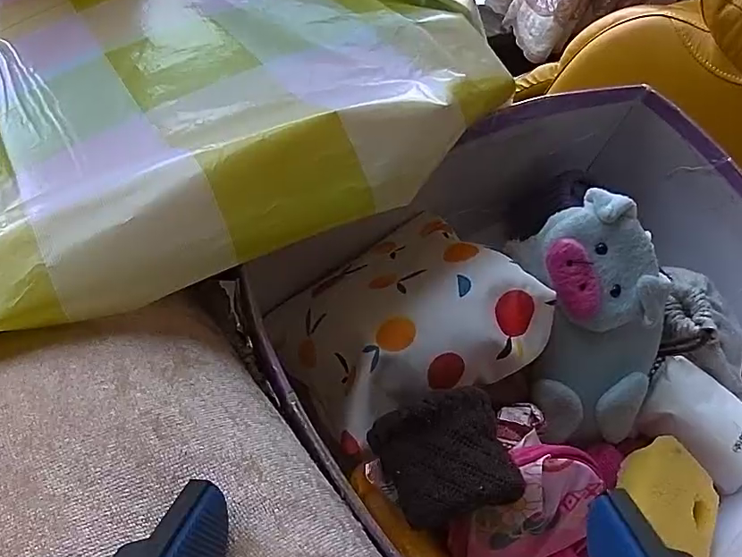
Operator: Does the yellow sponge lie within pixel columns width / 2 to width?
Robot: yes
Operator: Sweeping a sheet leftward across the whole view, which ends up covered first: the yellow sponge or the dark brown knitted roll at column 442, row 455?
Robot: the yellow sponge
